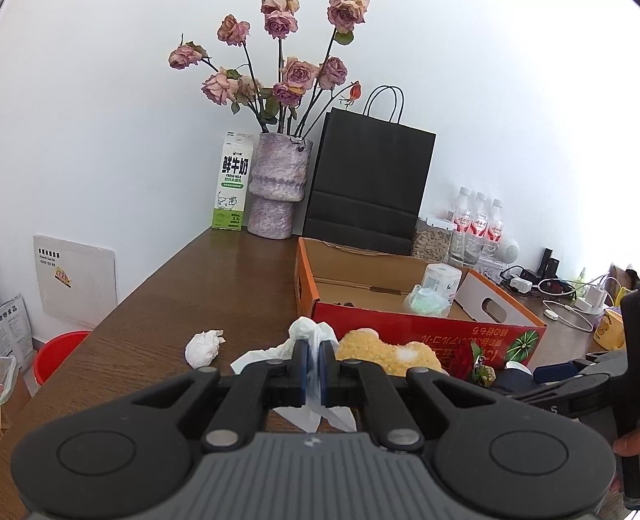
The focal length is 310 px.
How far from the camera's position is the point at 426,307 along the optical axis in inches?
14.96

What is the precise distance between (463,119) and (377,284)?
0.568 m

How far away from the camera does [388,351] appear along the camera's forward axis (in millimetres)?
248

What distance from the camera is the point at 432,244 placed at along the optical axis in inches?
28.49

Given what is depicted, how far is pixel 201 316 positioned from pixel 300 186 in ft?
1.409

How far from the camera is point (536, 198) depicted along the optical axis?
801 mm

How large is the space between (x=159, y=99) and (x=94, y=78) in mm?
283

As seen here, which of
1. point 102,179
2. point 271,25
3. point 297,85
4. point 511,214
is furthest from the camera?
point 511,214

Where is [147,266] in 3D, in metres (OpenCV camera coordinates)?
(-0.519, 0.017, 0.828)

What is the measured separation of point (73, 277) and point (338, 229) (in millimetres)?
912

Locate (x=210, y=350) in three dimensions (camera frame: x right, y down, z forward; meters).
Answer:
(-0.097, 0.079, 0.254)

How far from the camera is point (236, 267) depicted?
0.501m

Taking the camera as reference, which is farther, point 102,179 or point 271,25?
point 102,179

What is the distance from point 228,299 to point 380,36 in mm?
757

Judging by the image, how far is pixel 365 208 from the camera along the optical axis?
0.690 metres

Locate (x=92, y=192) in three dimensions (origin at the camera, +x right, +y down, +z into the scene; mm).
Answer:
(-695, -216, 747)

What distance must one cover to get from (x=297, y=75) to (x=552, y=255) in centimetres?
97.8

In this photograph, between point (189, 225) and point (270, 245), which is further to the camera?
point (189, 225)

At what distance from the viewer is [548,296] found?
0.753 metres

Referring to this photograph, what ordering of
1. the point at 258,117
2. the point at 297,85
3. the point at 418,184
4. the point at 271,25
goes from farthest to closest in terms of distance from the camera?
the point at 418,184 > the point at 258,117 > the point at 297,85 > the point at 271,25

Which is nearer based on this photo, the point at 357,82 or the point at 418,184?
the point at 357,82

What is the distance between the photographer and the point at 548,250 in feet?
2.758

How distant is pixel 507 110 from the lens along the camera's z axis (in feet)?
2.361
